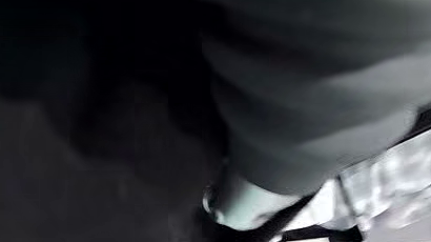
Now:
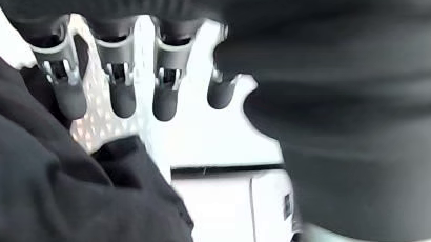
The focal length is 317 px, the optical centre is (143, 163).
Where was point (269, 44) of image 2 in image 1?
on the gripper
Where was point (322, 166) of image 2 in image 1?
on the gripper
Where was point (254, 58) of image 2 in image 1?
on the gripper
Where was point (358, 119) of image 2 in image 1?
on the gripper
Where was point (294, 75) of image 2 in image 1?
on the gripper
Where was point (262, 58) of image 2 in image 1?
on the gripper
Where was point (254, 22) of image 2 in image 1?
on the gripper
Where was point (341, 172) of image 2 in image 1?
on the gripper
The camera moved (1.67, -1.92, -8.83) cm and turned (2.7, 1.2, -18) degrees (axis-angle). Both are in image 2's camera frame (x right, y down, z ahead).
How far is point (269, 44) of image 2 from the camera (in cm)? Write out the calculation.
In image 1: it moves with the camera, so can't triangulate
Depth ≈ 6.2 cm
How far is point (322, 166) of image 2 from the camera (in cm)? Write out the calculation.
In image 1: it moves with the camera, so can't triangulate
Depth ≈ 8.1 cm
